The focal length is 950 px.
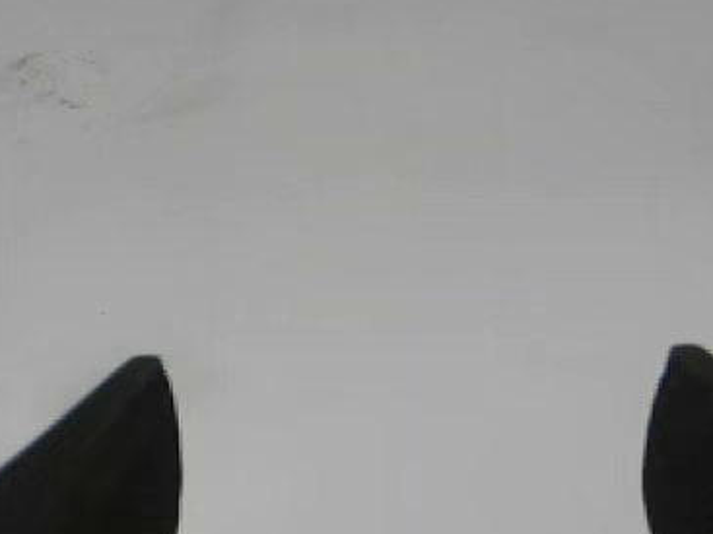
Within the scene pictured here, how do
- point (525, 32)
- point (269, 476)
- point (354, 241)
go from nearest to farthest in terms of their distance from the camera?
point (269, 476)
point (354, 241)
point (525, 32)

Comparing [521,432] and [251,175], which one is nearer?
[521,432]

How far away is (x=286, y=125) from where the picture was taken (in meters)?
0.442

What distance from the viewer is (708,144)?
41.7 cm

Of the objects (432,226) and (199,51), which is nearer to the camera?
(432,226)

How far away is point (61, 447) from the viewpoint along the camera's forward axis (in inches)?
3.78

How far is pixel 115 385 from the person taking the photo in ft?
0.362

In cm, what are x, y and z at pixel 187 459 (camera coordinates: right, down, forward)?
(-6.1, 7.0, 35.5)

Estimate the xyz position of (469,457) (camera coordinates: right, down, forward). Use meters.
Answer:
(0.041, 0.069, 0.346)

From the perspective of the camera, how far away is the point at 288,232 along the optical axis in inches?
16.09

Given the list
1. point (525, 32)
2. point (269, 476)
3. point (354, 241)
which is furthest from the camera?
point (525, 32)

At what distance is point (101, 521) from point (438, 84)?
37.7 centimetres

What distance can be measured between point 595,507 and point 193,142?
0.238 metres

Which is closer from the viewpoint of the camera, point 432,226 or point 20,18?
point 432,226

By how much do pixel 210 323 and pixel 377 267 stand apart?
71 mm

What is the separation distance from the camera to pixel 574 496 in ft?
1.099

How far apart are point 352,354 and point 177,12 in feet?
0.724

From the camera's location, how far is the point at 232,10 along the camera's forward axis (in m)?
0.489

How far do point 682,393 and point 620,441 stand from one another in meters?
0.249

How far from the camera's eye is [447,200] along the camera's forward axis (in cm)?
41.1

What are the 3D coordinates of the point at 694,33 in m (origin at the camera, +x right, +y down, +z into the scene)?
(0.166, -0.114, 0.455)

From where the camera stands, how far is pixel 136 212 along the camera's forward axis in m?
0.421

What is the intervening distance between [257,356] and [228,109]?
133 millimetres
